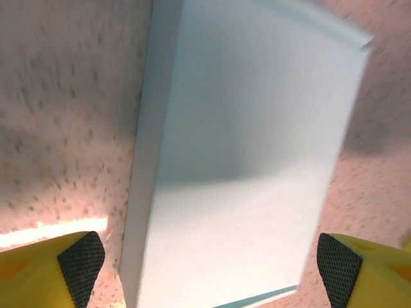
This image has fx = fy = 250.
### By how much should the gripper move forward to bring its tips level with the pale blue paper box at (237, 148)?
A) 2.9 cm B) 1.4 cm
A

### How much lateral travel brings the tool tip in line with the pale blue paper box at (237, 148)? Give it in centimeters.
1.2 cm to the right

